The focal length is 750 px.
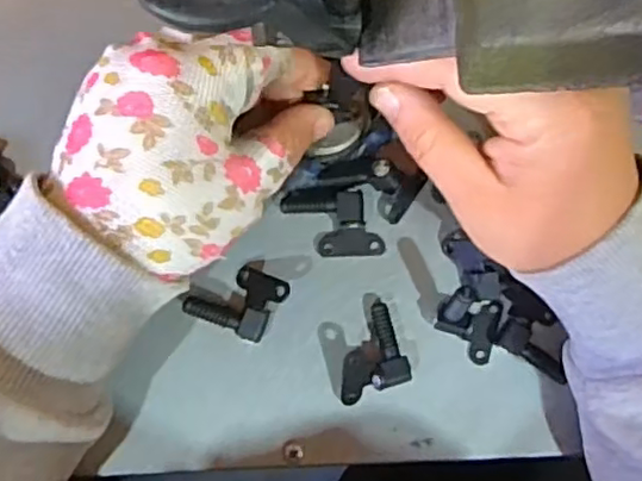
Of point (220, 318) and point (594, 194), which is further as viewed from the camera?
point (220, 318)

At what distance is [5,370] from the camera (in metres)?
0.24

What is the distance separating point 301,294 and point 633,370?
0.459ft

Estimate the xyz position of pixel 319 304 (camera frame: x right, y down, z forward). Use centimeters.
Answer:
(0.0, 2.8, 33.1)

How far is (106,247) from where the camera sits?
0.804 ft

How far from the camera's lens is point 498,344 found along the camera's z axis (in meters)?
0.33

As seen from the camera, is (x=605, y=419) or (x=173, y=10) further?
(x=605, y=419)

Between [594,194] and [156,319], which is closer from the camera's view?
[594,194]

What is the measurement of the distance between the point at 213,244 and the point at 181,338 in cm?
7.9

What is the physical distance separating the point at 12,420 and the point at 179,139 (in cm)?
10.3

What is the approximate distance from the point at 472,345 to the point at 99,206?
175mm

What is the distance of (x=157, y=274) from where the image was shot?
10.04 inches

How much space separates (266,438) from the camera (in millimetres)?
327

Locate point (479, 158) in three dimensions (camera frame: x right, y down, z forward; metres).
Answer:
(0.057, -0.029, 0.265)

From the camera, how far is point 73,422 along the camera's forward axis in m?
0.26

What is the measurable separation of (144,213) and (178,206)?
0.036 feet

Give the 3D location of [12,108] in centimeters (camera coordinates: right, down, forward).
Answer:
(-13.4, -5.7, 33.3)

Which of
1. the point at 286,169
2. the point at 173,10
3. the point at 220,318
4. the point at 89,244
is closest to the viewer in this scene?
the point at 173,10

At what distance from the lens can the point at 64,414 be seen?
0.837ft

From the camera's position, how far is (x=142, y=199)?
0.24m

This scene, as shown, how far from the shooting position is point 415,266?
33.4 centimetres

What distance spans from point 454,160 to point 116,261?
0.12 meters

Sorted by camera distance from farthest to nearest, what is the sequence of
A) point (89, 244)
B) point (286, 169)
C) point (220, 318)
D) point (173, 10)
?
point (220, 318) > point (286, 169) > point (89, 244) > point (173, 10)
